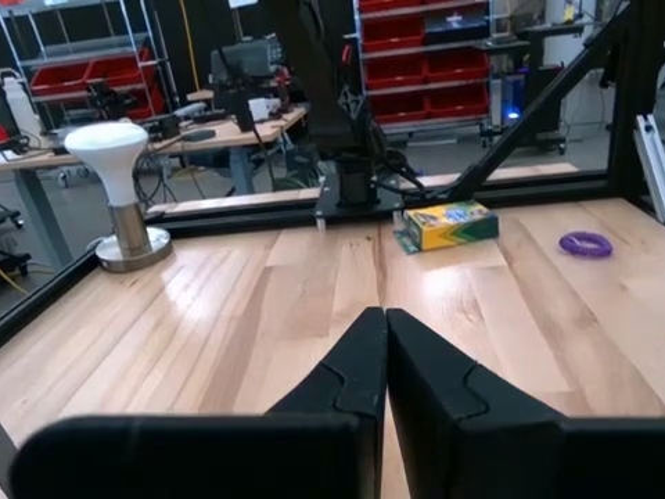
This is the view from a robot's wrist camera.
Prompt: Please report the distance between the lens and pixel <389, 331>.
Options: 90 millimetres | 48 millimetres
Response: 90 millimetres

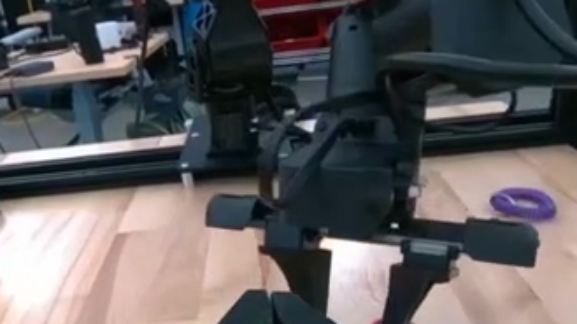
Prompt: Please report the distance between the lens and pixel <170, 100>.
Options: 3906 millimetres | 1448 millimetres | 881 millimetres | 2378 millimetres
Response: 2378 millimetres

